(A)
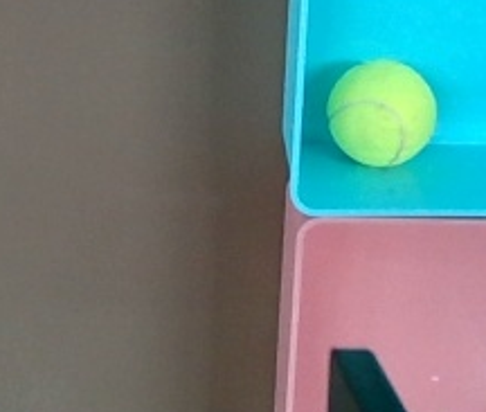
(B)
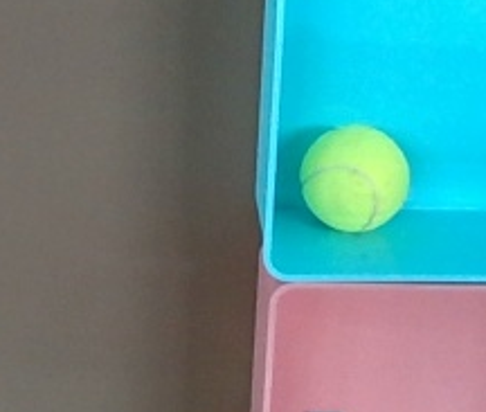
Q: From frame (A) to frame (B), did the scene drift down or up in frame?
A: down
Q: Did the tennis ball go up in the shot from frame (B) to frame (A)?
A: yes
